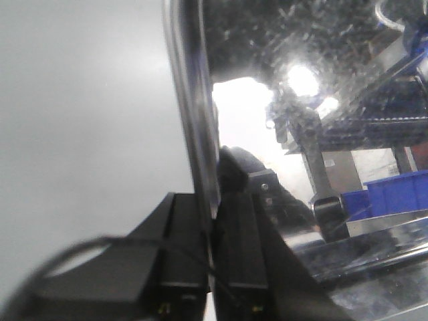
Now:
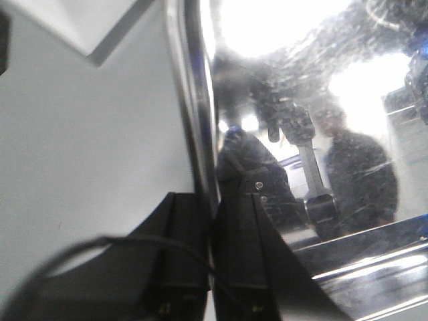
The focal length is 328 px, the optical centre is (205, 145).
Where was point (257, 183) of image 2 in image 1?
[262, 185]
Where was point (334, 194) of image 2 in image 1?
[341, 196]
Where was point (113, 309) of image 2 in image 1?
on the gripper
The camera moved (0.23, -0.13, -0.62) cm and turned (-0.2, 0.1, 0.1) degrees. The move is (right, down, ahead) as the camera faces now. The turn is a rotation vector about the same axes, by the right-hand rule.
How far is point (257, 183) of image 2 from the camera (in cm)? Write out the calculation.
In image 1: (262, 185)
Lens distortion: small
With the camera's turn undone = (262, 185) rotated by (0.2, -0.1, -0.1) degrees = (261, 184)
Disparity in x = 261 - 257 = 4 px, too small to triangulate
Depth: about 21.7 cm
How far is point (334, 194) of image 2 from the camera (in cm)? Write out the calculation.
In image 1: (341, 196)
Lens distortion: small
With the camera's turn undone = (341, 196) rotated by (0.2, -0.1, -0.1) degrees = (340, 195)
Disparity in x = 340 - 334 = 6 px, too small to triangulate
Depth: about 20.4 cm
